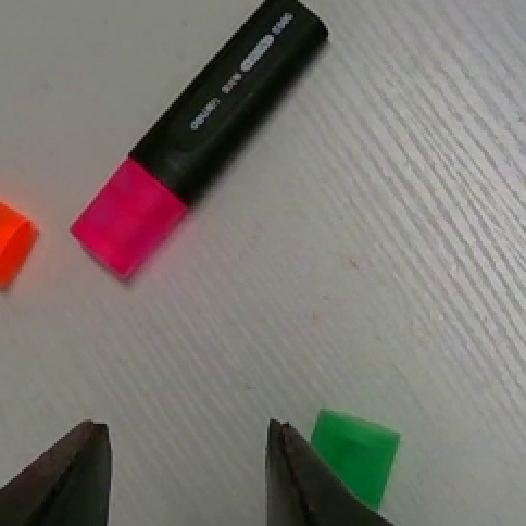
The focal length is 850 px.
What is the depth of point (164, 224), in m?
0.281
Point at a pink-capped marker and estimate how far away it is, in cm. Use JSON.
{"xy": [194, 140], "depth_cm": 27.6}
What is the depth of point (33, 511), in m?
0.102
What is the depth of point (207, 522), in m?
0.282
